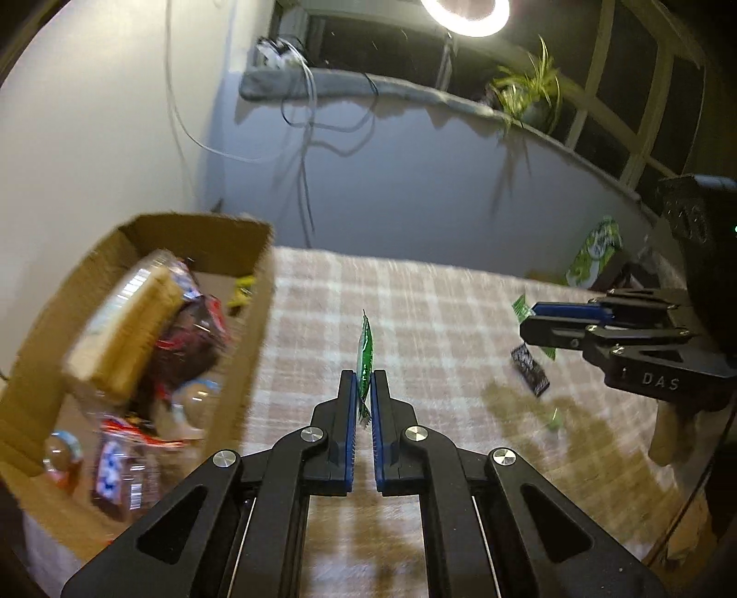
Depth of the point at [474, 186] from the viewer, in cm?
64.2 centimeters.
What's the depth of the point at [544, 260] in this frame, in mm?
820 millimeters.
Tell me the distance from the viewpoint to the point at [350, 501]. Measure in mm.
141 millimeters.
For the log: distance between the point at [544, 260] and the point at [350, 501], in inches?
38.0 inches.
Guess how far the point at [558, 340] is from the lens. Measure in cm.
13.5 centimeters.
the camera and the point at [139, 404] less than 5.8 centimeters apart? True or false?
False.
